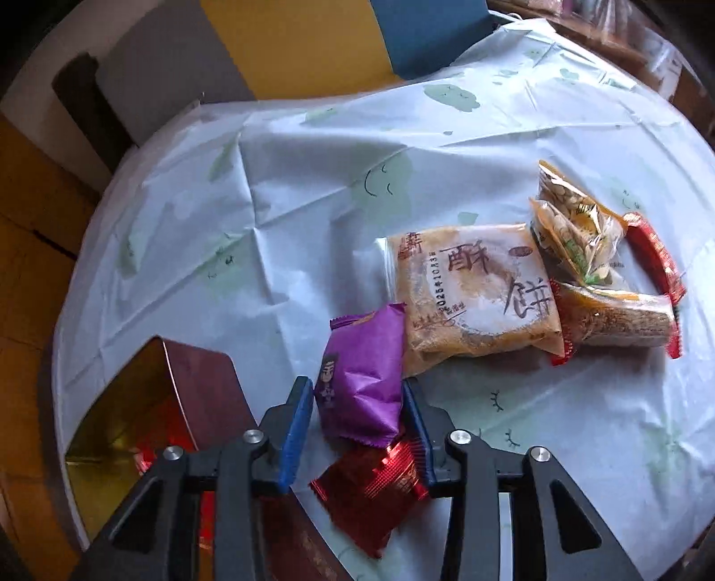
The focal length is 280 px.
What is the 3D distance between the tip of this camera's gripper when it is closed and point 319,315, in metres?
0.042

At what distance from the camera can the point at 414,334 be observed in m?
0.111

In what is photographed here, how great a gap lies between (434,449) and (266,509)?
0.268 ft

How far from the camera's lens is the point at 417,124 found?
0.178 meters

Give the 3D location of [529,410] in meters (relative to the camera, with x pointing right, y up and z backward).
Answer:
(0.083, -0.047, -0.105)

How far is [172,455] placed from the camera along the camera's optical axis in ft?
0.202

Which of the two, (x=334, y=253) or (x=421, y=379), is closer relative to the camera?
(x=421, y=379)

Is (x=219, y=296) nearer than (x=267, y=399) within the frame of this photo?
No

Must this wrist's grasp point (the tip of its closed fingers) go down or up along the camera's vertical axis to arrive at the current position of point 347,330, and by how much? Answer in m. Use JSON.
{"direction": "up", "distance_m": 0.027}

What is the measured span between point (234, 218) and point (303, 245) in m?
0.071

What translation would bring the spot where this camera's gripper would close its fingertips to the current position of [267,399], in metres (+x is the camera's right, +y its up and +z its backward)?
(-0.047, -0.013, -0.009)

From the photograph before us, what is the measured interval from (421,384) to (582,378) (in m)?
0.088

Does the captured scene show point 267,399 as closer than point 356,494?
No

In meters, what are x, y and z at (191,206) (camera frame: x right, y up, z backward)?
(-0.154, 0.100, -0.211)

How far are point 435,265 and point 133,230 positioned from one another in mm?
318

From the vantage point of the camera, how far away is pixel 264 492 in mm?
63

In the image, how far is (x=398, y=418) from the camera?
9.6cm

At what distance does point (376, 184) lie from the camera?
0.159m

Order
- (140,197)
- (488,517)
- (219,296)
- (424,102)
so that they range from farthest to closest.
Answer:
(140,197) → (424,102) → (219,296) → (488,517)

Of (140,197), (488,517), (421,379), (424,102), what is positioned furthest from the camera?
(140,197)

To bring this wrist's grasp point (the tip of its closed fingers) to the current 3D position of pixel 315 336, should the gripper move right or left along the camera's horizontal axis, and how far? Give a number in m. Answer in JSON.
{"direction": "left", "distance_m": 0.021}

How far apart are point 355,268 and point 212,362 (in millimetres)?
95

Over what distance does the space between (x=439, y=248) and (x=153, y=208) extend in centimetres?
29.9

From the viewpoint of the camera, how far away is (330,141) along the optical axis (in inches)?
6.93

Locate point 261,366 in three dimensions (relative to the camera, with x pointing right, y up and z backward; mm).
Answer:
(-52, -30, -146)

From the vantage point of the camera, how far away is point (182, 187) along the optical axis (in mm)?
229

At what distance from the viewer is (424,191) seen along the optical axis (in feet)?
0.485
